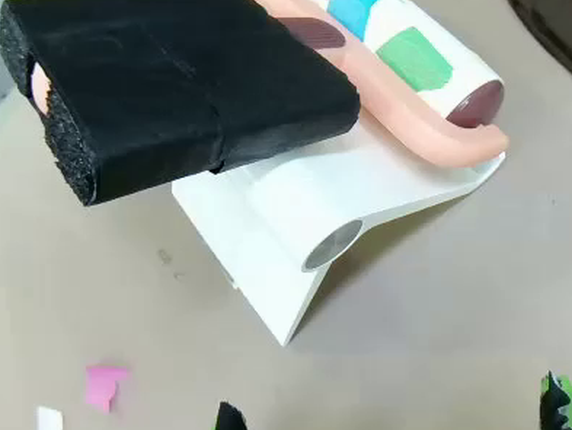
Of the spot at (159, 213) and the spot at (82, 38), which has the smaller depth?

The spot at (82, 38)

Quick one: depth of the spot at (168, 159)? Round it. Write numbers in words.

Twelve centimetres

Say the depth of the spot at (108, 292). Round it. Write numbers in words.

Twenty-eight centimetres

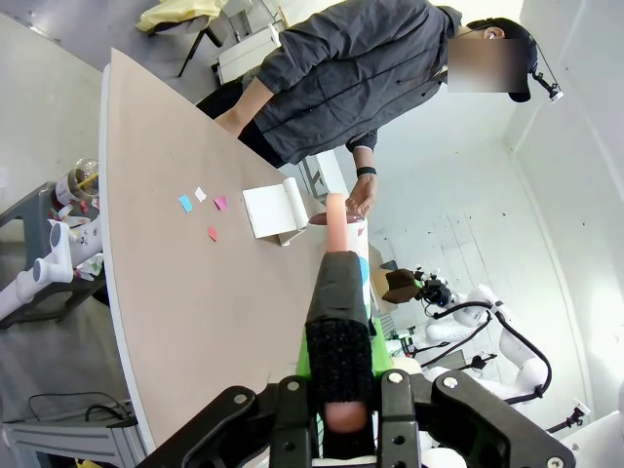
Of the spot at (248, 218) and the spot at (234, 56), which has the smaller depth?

The spot at (248, 218)

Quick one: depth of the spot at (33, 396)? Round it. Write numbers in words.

Seventy-four centimetres

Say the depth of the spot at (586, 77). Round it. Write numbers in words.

One hundred sixty-seven centimetres

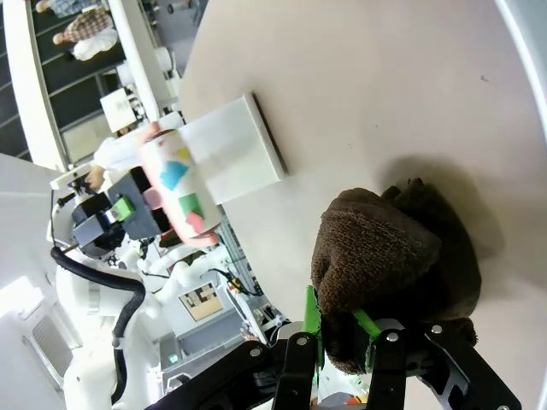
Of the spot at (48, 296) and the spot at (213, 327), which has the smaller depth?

The spot at (48, 296)

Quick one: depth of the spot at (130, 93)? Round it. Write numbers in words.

Four hundred twenty-one centimetres

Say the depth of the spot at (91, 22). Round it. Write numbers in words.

Three hundred forty-six centimetres

